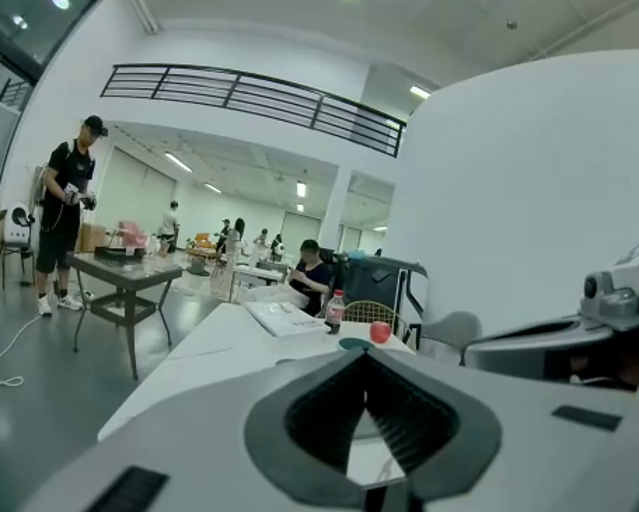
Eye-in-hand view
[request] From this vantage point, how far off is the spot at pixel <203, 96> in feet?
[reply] 9.8
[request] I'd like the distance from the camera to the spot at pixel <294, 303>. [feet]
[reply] 6.4
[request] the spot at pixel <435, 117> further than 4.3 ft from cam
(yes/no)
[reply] yes
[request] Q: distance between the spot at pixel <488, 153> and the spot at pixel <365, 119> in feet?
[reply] 8.2
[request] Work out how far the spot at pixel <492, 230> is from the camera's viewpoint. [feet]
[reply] 4.0
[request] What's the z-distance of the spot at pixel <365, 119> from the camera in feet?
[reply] 10.4
